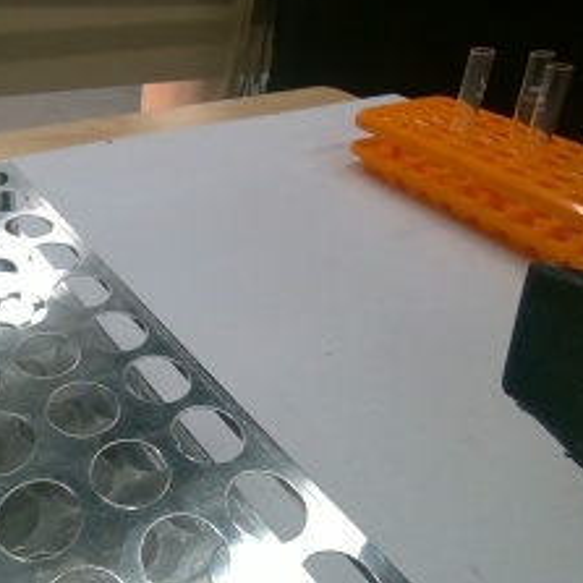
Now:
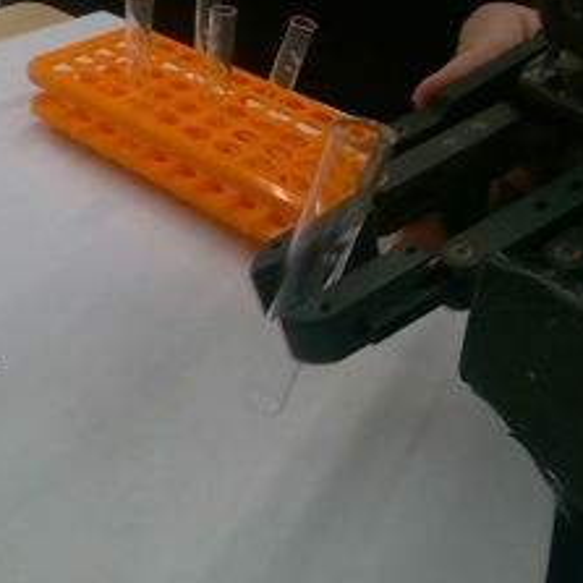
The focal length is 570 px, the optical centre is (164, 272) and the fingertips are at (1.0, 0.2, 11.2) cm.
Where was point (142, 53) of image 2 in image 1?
[475, 103]
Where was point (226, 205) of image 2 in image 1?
[541, 234]
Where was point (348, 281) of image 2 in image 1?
out of view
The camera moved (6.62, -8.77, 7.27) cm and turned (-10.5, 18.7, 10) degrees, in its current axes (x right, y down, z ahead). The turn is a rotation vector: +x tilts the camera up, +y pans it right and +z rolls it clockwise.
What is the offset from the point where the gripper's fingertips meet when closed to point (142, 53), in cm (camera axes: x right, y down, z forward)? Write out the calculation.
Match in image 1: (475, 103)
Lens distortion: small
Corrected for the turn = (475, 103) rotated by (10.5, -18.7, -10) degrees = (238, -29)
Disparity in x = 238 − 142 = 96 px
Pixels from centre = 238 − 164 = 74 px
Depth = (focal length × move right − pixels from centre × move ahead) / disparity = (570 × 6.62 − 74 × 7.27) / 96 = (3773.4 − 537.98) / 96 = 3235.42 / 96 = 33.7 cm
Right of the camera = (x − centre x) × depth / focal length = (142 − 164) × 33.7 / 570 = -1.3 cm
Down from the camera = (y − centre y) × depth / focal length = (53 − 272) × 33.7 / 570 = -12.9 cm
From the fingertips = (right, down, depth) − fingertips = (-1.3, -12.9, 33.7) − (1.0, 0.2, 11.2) = (-2.3, -13.1, 22.5) cm
Between the fingers? no
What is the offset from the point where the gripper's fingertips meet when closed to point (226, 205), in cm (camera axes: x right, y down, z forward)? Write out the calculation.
Match in image 1: (541, 234)
Lens distortion: small
Corrected for the turn = (541, 234) rotated by (10.5, -18.7, -10) degrees = (304, 95)
Disparity in y = 95 − 205 = -110 px
Pixels from centre = 95 − 272 = -177 px
Depth = (focal length × move down − pixels from centre × move ahead) / disparity = (570 × (-8.77) − (-177) × 7.27) / (-110) = (-4998.9 − (-1286.79)) / (-110) = -3712.11 / (-110) = 33.7 cm
Right of the camera = (x − centre x) × depth / focal length = (226 − 164) × 33.7 / 570 = 3.7 cm
Down from the camera = (y − centre y) × depth / focal length = (205 − 272) × 33.7 / 570 = -4.0 cm
From the fingertips = (right, down, depth) − fingertips = (3.7, -4.0, 33.7) − (1.0, 0.2, 11.2) = (2.7, -4.2, 22.5) cm
Between the fingers? no
